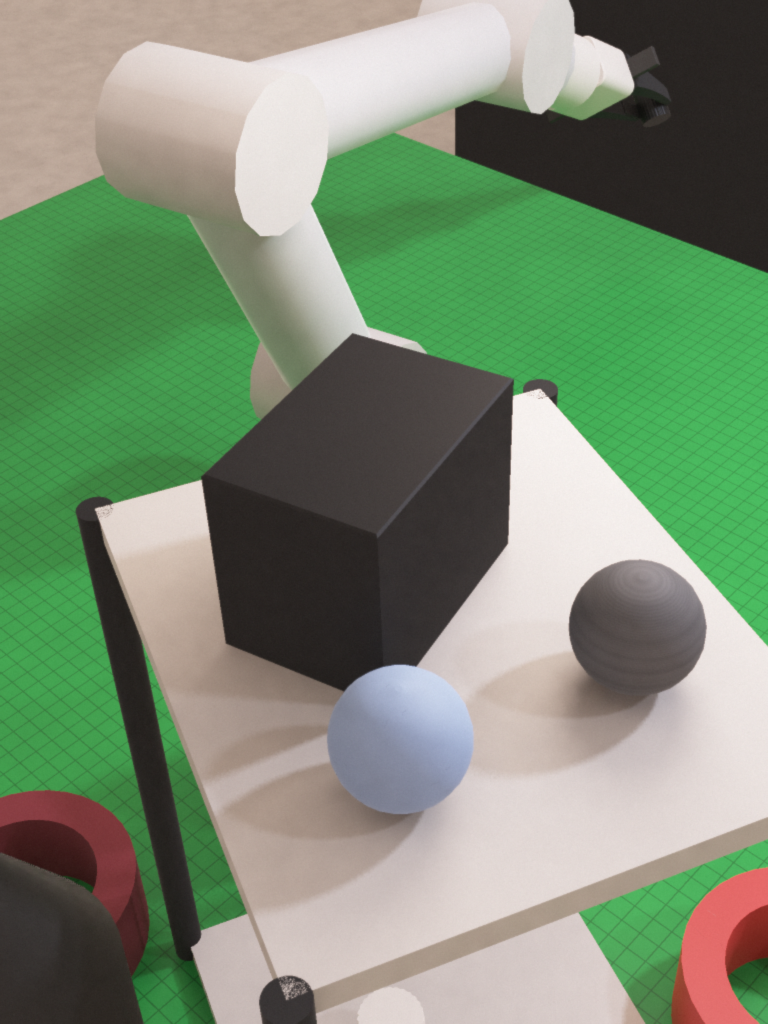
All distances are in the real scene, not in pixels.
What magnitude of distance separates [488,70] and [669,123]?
1.539m

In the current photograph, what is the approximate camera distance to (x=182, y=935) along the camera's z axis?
69.3 cm

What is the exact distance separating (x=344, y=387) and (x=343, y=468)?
0.043 m

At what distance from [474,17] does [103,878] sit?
590 millimetres

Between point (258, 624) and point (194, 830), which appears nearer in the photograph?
point (258, 624)

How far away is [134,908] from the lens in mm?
691

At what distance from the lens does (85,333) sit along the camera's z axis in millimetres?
1171

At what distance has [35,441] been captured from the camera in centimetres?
105.6

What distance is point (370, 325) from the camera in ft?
3.827

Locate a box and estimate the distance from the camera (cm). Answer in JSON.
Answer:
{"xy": [361, 510], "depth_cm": 40.4}

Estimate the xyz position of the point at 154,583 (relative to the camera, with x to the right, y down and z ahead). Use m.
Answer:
(-0.081, 0.025, 0.492)

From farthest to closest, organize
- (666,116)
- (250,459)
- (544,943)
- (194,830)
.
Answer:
1. (666,116)
2. (194,830)
3. (544,943)
4. (250,459)

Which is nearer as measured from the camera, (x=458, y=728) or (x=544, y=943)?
(x=458, y=728)

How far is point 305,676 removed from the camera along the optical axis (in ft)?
1.491

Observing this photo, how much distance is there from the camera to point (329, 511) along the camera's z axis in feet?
1.327

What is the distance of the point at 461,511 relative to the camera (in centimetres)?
44.9

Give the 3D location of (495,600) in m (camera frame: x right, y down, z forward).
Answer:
(0.039, 0.031, 0.479)

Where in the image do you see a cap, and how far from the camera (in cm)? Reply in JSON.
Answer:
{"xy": [651, 111], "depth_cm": 121.7}

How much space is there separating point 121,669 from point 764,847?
0.380 meters
